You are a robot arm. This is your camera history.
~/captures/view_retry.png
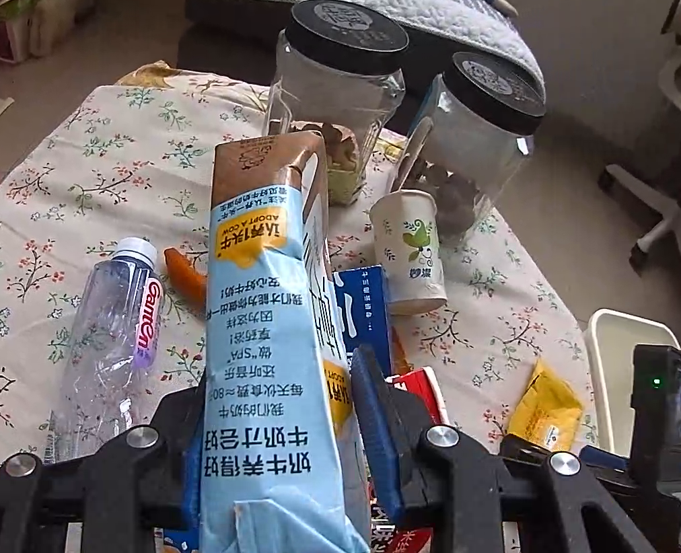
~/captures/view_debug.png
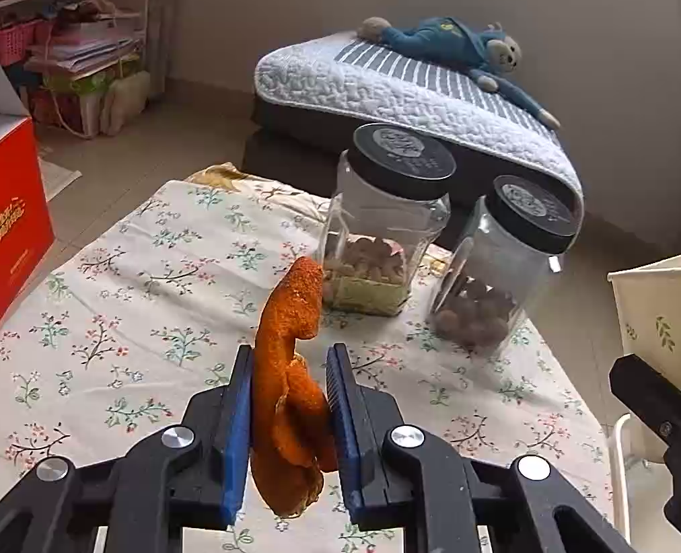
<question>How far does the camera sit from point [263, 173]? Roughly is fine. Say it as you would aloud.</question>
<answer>six hundred eighty-three millimetres</answer>
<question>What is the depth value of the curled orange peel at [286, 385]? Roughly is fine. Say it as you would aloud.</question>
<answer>ninety-eight millimetres</answer>
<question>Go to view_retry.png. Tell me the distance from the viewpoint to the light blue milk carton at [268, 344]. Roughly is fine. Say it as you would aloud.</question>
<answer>ninety millimetres</answer>
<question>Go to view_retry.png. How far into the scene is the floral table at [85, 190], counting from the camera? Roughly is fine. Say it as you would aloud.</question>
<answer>three hundred fourteen millimetres</answer>
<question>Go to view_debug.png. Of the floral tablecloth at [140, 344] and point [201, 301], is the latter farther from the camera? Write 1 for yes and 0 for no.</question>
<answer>1</answer>
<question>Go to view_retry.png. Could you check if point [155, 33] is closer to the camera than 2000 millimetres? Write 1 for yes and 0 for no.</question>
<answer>1</answer>
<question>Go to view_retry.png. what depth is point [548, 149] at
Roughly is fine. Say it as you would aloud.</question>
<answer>one thousand one hundred seventy-three millimetres</answer>
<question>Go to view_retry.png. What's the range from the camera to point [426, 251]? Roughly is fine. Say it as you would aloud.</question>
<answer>three hundred millimetres</answer>
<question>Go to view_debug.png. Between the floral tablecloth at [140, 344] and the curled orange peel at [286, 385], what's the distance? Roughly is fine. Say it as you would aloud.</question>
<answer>two hundred eighty millimetres</answer>
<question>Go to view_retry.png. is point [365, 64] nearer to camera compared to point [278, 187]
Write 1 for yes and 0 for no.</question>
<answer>0</answer>
